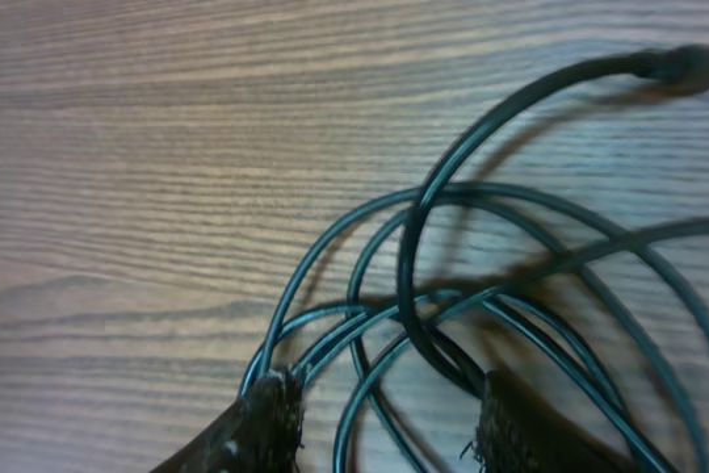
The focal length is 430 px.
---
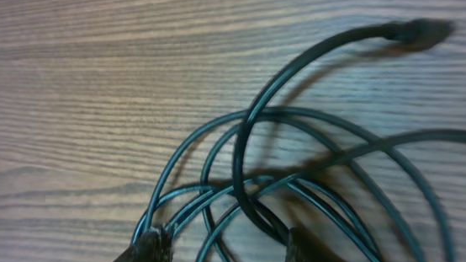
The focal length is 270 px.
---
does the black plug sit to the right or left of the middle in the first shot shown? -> Right.
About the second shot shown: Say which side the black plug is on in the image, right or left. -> Right.
